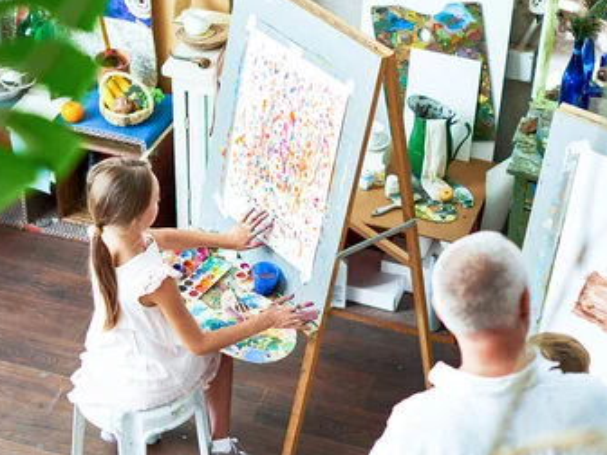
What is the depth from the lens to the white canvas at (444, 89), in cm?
360.0
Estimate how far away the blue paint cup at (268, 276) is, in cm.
297.3
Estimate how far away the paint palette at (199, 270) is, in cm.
302.3
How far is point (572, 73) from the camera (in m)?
3.283
